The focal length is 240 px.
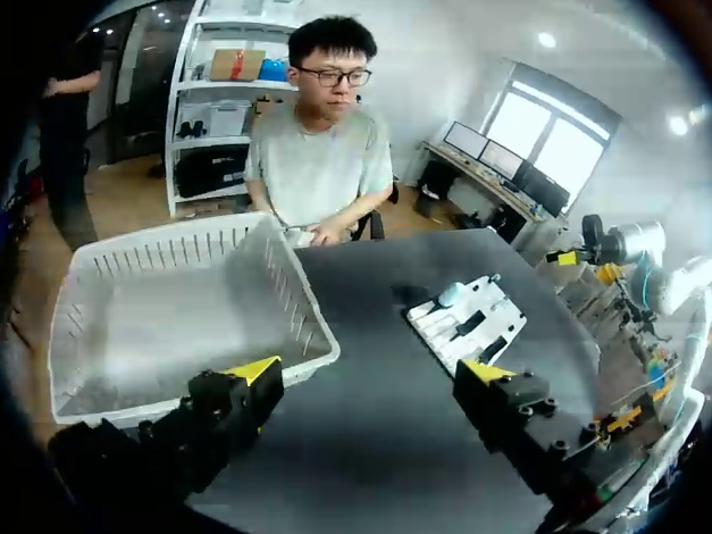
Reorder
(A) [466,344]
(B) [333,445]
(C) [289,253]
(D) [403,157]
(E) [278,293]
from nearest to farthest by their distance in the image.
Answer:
(B) [333,445] → (C) [289,253] → (E) [278,293] → (A) [466,344] → (D) [403,157]

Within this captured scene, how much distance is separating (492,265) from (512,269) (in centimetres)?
10.7

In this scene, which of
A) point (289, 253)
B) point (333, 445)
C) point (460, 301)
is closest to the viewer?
point (333, 445)

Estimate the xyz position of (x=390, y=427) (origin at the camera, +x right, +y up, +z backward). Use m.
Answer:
(0.037, -0.184, -0.227)

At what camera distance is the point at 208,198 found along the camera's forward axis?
5.453 ft

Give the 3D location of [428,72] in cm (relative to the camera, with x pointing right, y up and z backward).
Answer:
(76.4, 216.6, -189.6)

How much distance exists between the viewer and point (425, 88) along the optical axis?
80.95 inches

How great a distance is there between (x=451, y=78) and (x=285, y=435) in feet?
10.816

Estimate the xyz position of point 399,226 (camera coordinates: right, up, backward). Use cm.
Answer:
(39.7, 37.5, -216.9)

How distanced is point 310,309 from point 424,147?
311.0 cm

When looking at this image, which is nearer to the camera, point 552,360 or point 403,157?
point 552,360

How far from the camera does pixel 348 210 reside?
29.01 inches

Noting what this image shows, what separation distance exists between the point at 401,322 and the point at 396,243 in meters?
0.216

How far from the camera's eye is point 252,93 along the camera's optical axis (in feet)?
4.691

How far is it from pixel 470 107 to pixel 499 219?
1.860 meters

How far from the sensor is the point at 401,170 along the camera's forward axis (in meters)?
2.886

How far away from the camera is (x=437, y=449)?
0.701 feet

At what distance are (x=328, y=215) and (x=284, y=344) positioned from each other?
0.524m

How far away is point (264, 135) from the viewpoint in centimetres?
53.8

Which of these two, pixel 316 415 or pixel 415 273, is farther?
pixel 415 273

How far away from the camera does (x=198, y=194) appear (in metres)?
1.464

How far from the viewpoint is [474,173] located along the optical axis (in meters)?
2.055

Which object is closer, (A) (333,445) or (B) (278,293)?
(A) (333,445)
